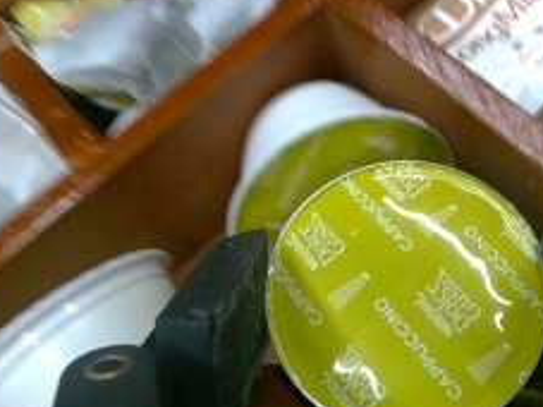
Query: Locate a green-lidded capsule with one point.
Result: (405, 300)
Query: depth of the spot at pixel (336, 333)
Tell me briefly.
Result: Along the camera's viewing axis, the spot at pixel (336, 333) is 9.5 cm out.
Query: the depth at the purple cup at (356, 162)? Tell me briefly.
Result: This photo doesn't show any purple cup.
